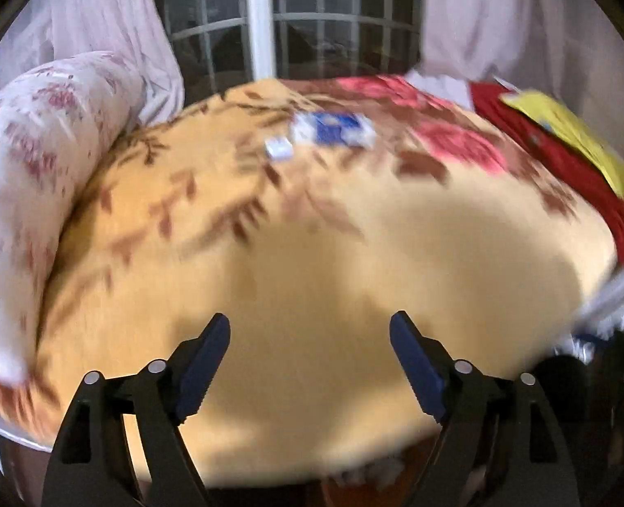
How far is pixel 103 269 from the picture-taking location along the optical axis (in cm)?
18.6

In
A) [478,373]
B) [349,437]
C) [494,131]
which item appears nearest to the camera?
[478,373]

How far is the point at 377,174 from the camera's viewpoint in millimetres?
306

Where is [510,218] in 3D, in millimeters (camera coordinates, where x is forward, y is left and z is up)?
(232, -239, 42)

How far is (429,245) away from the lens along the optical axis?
7.51 inches

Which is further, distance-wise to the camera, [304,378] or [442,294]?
[442,294]

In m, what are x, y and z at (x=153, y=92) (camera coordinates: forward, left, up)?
(0.445, 0.401, 0.409)

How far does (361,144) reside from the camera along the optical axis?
336 mm

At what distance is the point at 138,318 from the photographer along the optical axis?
149 mm

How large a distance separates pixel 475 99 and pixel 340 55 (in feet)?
1.401

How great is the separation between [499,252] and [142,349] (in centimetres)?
29.8

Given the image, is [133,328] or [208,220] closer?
[133,328]

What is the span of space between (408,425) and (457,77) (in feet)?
2.605

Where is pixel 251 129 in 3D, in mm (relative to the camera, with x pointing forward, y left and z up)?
(385, 104, 211)

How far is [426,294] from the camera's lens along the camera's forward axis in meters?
0.159

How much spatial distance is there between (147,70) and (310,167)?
1.744 feet

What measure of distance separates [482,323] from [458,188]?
220mm

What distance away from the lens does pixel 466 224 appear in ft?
0.740

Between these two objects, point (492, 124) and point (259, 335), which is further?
point (492, 124)

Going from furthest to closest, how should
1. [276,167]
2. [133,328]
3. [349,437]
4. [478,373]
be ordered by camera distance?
[276,167], [133,328], [349,437], [478,373]

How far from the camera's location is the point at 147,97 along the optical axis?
44.3 cm

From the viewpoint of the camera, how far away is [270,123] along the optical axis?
400 mm

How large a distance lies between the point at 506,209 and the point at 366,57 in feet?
2.253
